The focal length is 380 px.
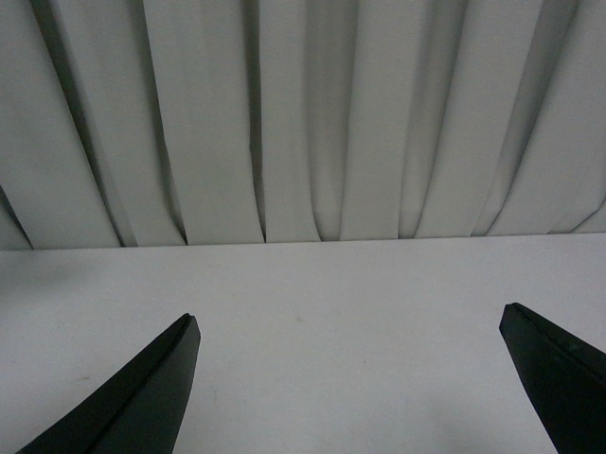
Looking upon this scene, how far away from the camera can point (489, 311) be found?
0.49 meters

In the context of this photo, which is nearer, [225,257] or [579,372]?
[579,372]

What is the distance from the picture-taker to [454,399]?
0.38 meters

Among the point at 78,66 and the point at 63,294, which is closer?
the point at 78,66

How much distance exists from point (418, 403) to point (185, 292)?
325mm

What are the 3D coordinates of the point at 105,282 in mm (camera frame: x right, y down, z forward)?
(-284, 73, 538)

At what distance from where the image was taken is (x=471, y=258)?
1.913ft

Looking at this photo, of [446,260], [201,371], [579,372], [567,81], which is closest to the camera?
[579,372]

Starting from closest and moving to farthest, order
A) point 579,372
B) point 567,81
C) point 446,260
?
point 579,372 → point 567,81 → point 446,260

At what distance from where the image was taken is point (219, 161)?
511 millimetres

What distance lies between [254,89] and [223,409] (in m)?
0.37

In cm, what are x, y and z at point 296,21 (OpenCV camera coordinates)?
(-0.7, -22.8, 40.6)

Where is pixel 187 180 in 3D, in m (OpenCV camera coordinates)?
(-0.163, -0.072, 0.529)

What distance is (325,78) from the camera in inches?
18.59

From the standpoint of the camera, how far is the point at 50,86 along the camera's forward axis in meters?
0.46

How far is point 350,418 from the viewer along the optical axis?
36.1 centimetres

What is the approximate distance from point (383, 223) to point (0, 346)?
0.53 meters

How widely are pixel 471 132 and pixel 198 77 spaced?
35.8 cm

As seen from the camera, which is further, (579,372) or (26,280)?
(26,280)

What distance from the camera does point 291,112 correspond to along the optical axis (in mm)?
466

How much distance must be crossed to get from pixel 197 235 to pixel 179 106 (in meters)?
0.21

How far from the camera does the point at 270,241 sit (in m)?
0.61

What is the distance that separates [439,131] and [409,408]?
0.36m
